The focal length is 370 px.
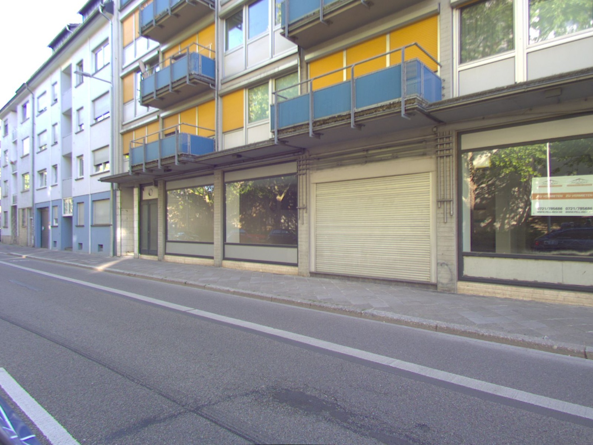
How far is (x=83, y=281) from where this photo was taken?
11.3 metres

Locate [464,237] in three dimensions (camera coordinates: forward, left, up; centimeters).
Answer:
(787, -354, -31)

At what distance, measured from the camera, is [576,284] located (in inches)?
261

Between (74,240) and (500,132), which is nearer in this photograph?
(500,132)

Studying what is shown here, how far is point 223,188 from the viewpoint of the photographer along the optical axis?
13089mm

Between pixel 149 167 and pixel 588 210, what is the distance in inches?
504

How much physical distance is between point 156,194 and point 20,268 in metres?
6.33

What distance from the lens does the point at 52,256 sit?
2096 cm

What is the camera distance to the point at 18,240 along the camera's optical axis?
1252 inches

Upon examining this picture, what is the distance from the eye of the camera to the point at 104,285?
10360 millimetres

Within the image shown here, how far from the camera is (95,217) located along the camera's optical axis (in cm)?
2062

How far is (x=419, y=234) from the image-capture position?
847 centimetres

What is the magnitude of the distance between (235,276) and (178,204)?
6671mm

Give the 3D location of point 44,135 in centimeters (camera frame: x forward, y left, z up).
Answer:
(2722, 1874, 627)

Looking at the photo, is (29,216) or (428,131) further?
(29,216)

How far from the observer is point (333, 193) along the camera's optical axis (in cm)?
1001

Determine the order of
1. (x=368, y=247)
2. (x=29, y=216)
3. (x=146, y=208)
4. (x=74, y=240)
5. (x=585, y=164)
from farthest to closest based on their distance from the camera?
1. (x=29, y=216)
2. (x=74, y=240)
3. (x=146, y=208)
4. (x=585, y=164)
5. (x=368, y=247)

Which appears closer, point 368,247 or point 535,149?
point 535,149

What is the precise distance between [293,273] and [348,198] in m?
2.78

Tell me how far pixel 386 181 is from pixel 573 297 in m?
4.25

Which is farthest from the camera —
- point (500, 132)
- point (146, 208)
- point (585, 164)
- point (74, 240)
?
point (74, 240)

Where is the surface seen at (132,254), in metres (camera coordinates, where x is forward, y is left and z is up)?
(17.87, 7.96, -1.52)

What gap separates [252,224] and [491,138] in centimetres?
1369
